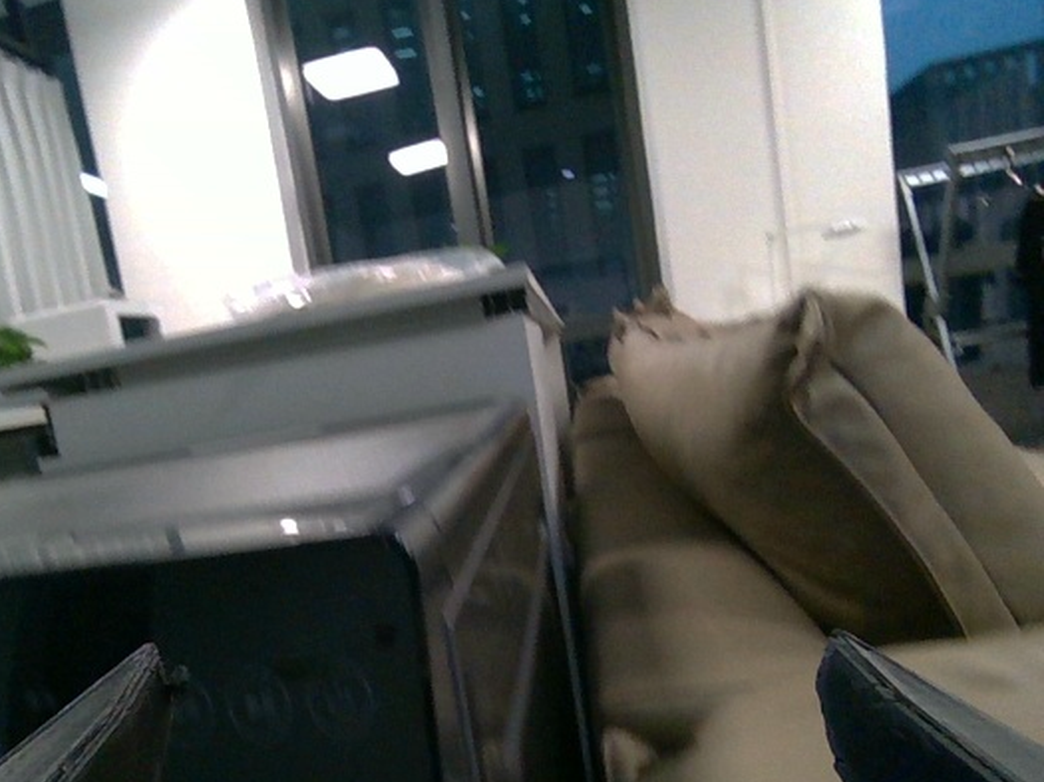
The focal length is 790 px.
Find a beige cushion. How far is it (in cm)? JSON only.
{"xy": [804, 452], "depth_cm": 49.2}
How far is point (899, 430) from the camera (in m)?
0.475
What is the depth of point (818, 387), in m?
0.471
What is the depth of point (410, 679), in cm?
23.4
